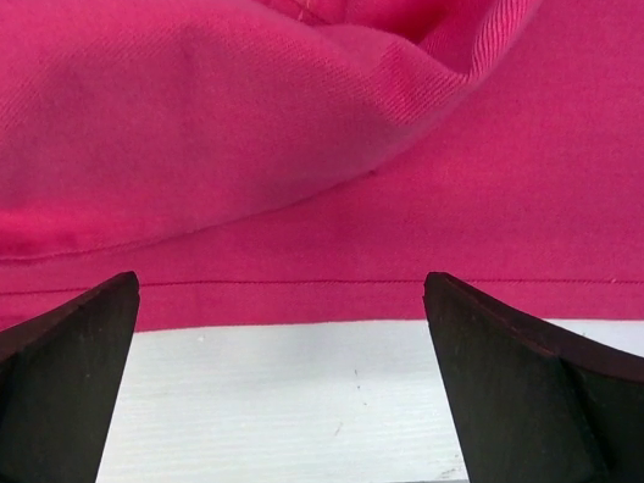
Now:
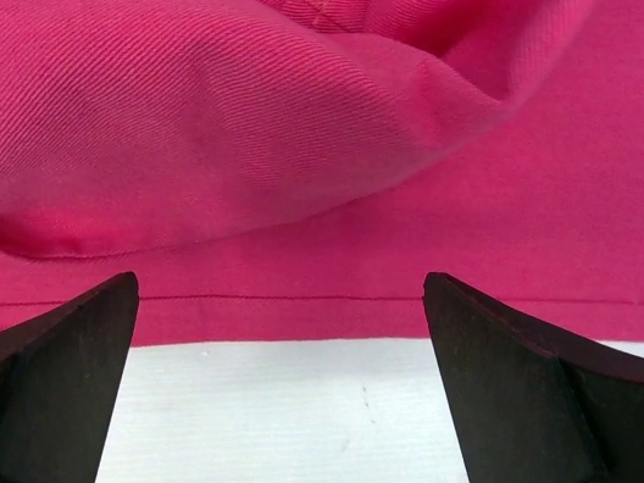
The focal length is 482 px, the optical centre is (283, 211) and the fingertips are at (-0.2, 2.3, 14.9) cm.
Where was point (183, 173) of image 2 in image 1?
[174, 160]
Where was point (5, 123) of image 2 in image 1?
[6, 108]
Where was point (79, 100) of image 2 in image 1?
[77, 85]
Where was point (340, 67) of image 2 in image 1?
[318, 48]
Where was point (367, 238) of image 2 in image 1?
[354, 222]
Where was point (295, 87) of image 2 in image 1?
[277, 67]
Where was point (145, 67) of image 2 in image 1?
[139, 51]
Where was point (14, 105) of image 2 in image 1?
[15, 90]
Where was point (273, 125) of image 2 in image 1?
[258, 106]
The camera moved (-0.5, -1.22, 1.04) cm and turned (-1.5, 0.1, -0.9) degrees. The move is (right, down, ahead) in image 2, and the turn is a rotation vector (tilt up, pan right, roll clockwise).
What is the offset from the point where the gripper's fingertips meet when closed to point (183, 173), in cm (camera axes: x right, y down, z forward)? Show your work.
Match in image 1: (174, 160)
Lens distortion: small
Corrected for the turn = (174, 160) rotated by (1.5, -0.1, 0.9) degrees = (174, 145)
Shift in y = 145 - 173 = -28 px
Pixels from centre = 145 - 211 = -66 px
Depth = (focal length × move down - pixels from centre × move ahead) / shift = (482 × (-1.22) - (-66) × 1.04) / (-28) = (-588.04 - (-68.64)) / (-28) = -519.4 / (-28) = 18.6 cm
Right of the camera = (x - centre x) × depth / focal length = (183 - 283) × 18.6 / 482 = -3.9 cm
Down from the camera = (y - centre y) × depth / focal length = (173 - 211) × 18.6 / 482 = -1.5 cm
From the fingertips = (right, down, depth) - fingertips = (-3.9, -1.5, 18.6) - (-0.2, 2.3, 14.9) = (-3.7, -3.8, 3.7) cm
Between the fingers? no
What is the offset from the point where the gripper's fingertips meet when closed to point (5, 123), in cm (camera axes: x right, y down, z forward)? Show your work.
Match in image 1: (6, 108)
Lens distortion: small
Corrected for the turn = (6, 108) rotated by (1.5, -0.1, 0.9) degrees = (5, 90)
Shift in y = 90 - 123 = -33 px
Pixels from centre = 90 - 211 = -121 px
Depth = (focal length × move down - pixels from centre × move ahead) / shift = (482 × (-1.22) - (-121) × 1.04) / (-33) = (-588.04 - (-125.84)) / (-33) = -462.2 / (-33) = 14.0 cm
Right of the camera = (x - centre x) × depth / focal length = (5 - 283) × 14.0 / 482 = -8.1 cm
Down from the camera = (y - centre y) × depth / focal length = (123 - 211) × 14.0 / 482 = -2.6 cm
From the fingertips = (right, down, depth) - fingertips = (-8.1, -2.6, 14.0) - (-0.2, 2.3, 14.9) = (-7.9, -4.9, -0.9) cm
Between the fingers? no
